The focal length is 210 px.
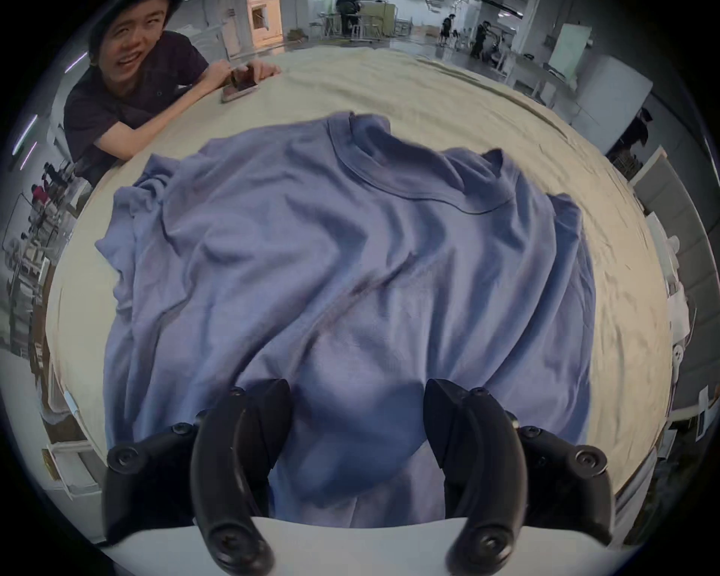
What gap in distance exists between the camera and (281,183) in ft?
0.573

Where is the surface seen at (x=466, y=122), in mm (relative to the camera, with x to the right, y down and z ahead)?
(126, -196, 180)

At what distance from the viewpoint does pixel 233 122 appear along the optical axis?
0.175 metres

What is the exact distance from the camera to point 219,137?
0.166 metres

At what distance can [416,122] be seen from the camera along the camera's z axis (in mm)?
171

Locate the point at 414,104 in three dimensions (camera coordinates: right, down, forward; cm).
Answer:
(6.5, -22.1, 18.6)

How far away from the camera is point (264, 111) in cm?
17.9

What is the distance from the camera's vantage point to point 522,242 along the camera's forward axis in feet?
0.524

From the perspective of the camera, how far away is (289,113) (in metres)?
0.175

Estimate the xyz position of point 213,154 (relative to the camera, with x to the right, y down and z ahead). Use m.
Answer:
(-0.175, -0.160, 0.181)

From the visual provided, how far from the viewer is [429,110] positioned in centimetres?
18.2
